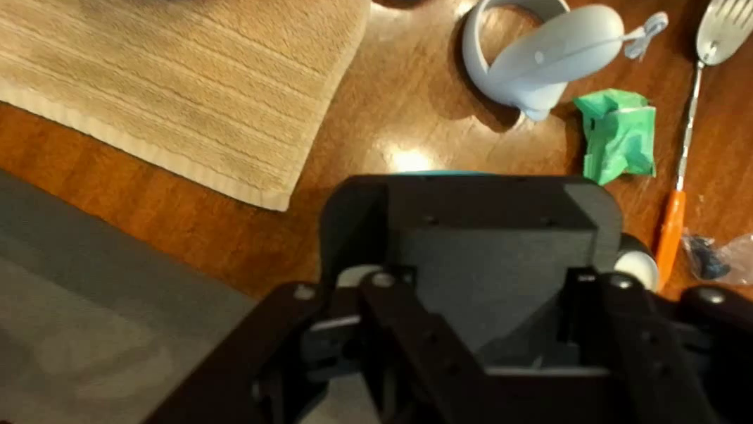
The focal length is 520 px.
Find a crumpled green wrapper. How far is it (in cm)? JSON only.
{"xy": [618, 132], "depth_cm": 40.0}
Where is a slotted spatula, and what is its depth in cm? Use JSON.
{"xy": [673, 220], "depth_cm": 44.4}
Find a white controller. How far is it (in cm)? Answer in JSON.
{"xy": [558, 51], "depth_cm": 32.8}
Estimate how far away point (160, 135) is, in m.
0.360
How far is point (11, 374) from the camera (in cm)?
102.5
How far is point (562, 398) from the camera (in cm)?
9.0
